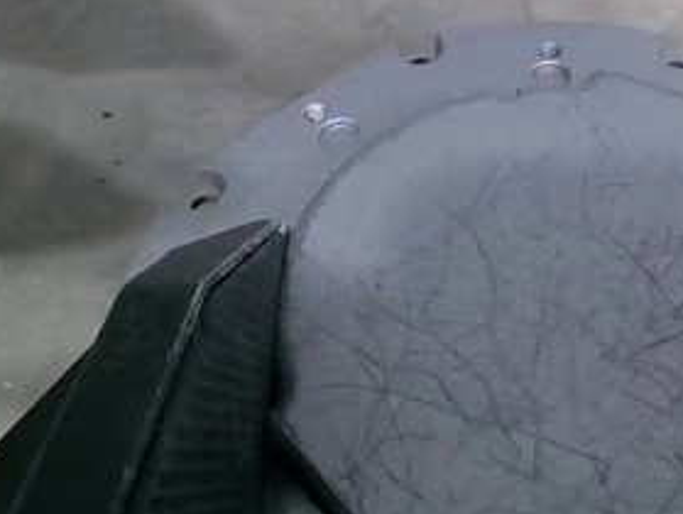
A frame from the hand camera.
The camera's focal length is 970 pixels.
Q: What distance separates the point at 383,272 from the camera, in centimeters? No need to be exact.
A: 10 centimeters
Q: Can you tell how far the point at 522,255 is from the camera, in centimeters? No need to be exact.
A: 10 centimeters
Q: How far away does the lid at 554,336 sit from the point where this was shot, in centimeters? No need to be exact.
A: 9 centimeters
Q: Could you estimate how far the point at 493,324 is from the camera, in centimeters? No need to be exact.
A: 9 centimeters
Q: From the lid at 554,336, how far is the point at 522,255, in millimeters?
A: 10 millimeters
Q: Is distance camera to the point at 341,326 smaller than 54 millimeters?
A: no
